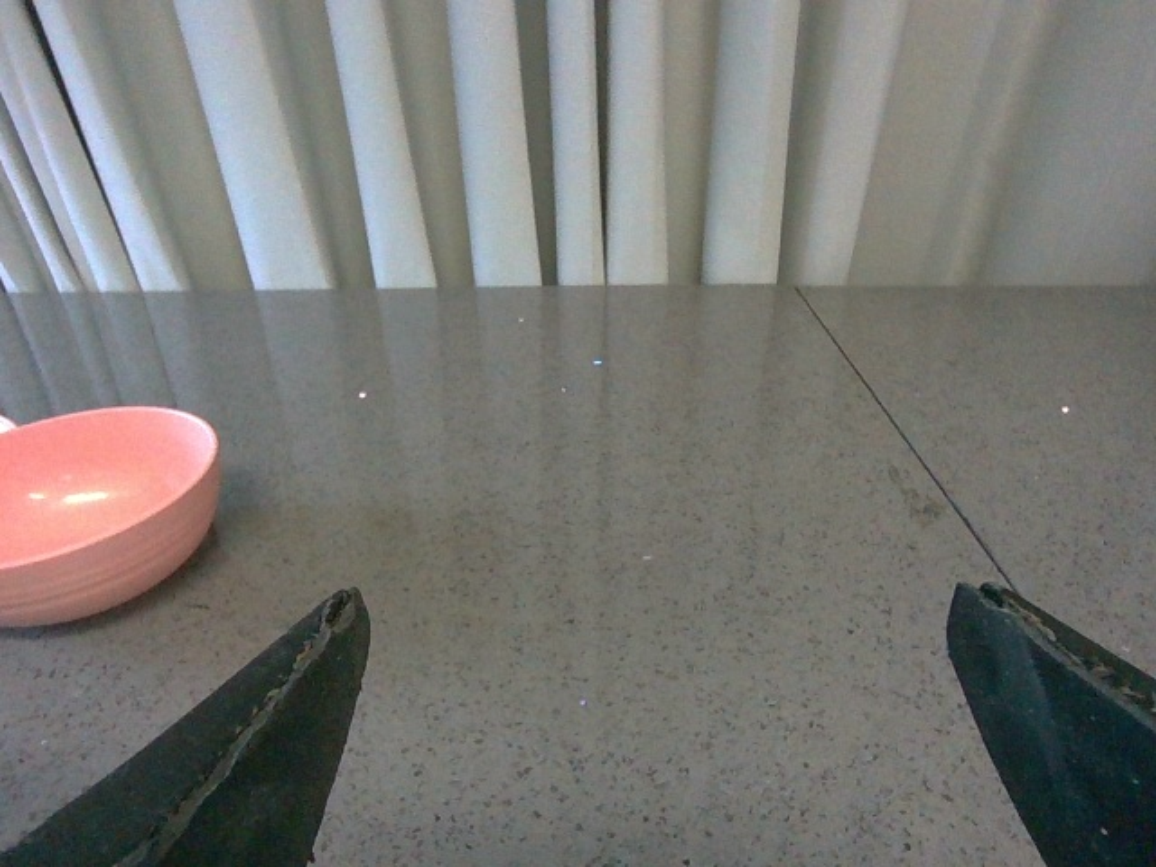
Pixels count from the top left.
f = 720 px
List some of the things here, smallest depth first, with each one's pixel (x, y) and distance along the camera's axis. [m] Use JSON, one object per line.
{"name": "pink bowl", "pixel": [98, 508], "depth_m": 0.375}
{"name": "white vertical blind", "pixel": [150, 145], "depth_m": 0.664}

